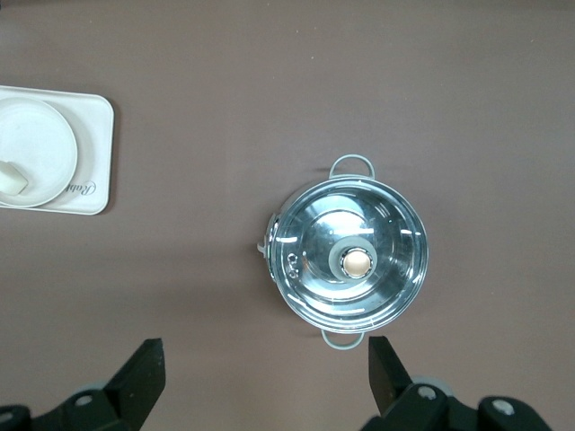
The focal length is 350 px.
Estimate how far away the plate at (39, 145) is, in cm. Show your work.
True size ≈ 19.2 cm
Edges: (39, 101), (39, 205)
Size in pixels = 205 − 101 = 104 px
Distance = focal length × true size / size in pixels = 350 × 19.2 / 104 = 64.6 cm
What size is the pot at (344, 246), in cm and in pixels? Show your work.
True size ≈ 24.7 cm
Edges: (293, 195), (402, 311)
Size in pixels = √((402 − 293)² + (311 − 195)²) = 159 px
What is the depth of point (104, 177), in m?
0.643
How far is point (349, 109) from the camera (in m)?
0.646
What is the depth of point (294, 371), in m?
0.675
